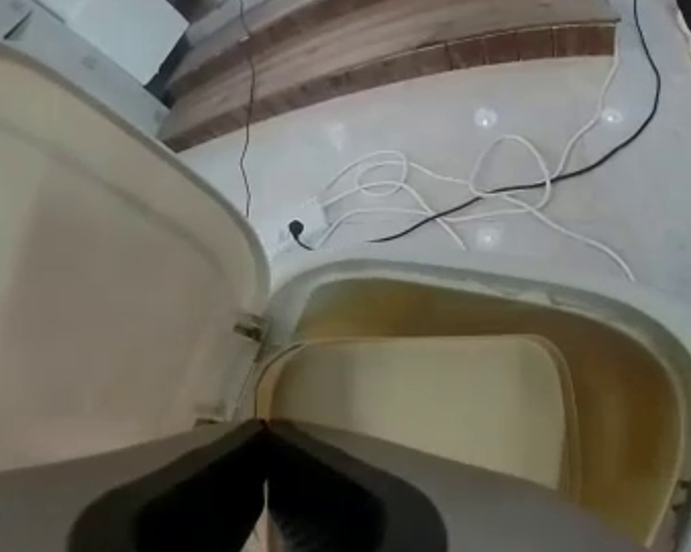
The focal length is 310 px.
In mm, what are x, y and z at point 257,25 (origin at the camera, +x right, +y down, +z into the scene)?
(-304, -1023, 1006)

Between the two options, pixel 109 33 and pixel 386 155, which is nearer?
pixel 386 155

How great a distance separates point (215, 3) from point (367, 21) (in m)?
1.083

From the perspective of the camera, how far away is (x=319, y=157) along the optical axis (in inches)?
32.49

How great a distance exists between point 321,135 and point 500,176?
509 mm

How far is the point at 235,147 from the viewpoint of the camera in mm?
1058

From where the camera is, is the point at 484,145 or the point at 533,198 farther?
the point at 484,145

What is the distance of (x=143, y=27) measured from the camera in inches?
43.19

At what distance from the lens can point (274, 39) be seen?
40.34 inches

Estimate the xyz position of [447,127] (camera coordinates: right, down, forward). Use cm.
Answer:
(24.6, -34.0, 68.4)

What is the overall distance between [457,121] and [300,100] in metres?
0.525

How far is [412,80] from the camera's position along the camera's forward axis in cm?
78.3

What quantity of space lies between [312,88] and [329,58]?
0.358ft

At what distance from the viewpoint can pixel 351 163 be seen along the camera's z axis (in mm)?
764

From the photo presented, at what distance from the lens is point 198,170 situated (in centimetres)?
113.5

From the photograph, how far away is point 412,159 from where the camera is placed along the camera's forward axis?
691 mm
